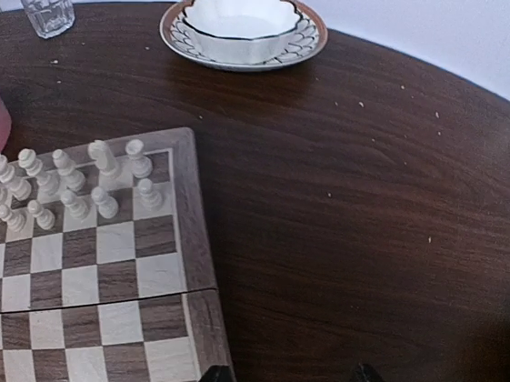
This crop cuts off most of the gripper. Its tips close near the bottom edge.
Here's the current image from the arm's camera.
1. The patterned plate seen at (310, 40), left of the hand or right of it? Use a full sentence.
Relative to my fingers, the patterned plate seen at (310, 40) is on my right.
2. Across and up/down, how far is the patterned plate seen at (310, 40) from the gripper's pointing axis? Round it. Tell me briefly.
Move 0.03 m right and 0.15 m up.
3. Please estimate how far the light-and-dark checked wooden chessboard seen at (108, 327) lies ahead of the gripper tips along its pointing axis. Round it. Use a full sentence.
For the fingertips to be even with the light-and-dark checked wooden chessboard seen at (108, 327), the arm must advance 0.07 m.
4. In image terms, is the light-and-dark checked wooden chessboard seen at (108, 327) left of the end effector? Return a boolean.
True
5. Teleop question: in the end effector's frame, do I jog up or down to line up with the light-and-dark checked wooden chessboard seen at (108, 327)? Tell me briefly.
Shift down.
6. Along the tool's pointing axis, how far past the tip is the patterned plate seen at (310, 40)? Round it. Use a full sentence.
Projected onto the approach axis, the distance from the fingertips to the patterned plate seen at (310, 40) comes to 0.32 m.
